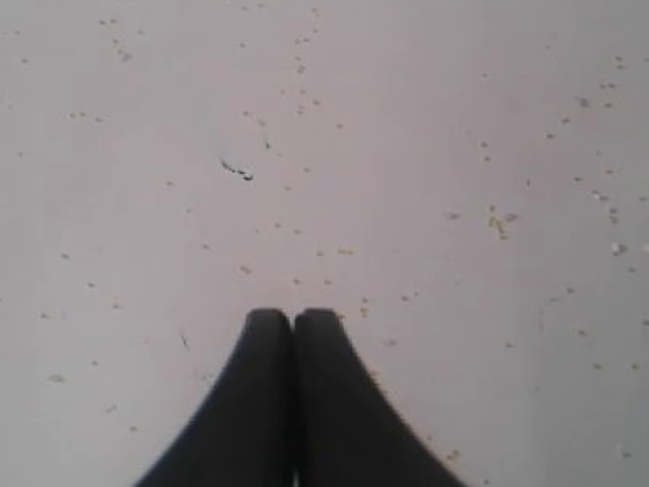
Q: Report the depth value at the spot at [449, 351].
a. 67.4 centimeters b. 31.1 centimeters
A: b. 31.1 centimeters
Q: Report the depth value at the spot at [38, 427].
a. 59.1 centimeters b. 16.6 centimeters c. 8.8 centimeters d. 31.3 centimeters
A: d. 31.3 centimeters
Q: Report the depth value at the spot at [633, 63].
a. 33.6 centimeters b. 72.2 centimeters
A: a. 33.6 centimeters
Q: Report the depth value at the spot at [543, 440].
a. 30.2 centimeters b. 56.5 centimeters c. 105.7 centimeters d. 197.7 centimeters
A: a. 30.2 centimeters
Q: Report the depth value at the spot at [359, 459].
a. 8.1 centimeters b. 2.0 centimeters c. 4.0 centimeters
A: a. 8.1 centimeters
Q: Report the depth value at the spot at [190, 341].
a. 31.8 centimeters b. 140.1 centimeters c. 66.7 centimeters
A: a. 31.8 centimeters
